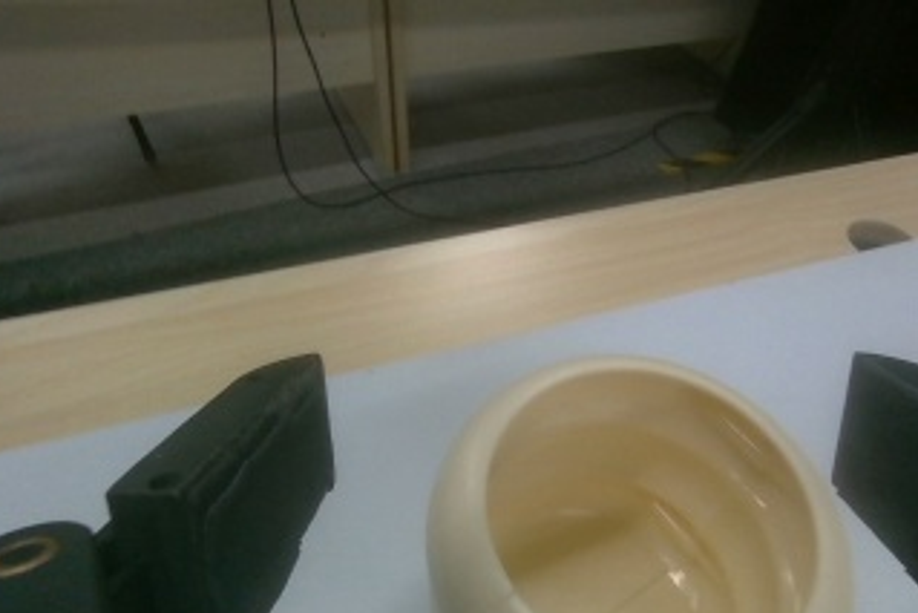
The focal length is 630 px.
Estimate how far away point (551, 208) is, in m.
1.493
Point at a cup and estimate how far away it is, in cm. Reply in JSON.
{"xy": [640, 562], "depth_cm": 23.7}
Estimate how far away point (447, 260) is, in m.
0.371
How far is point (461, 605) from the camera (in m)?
0.135
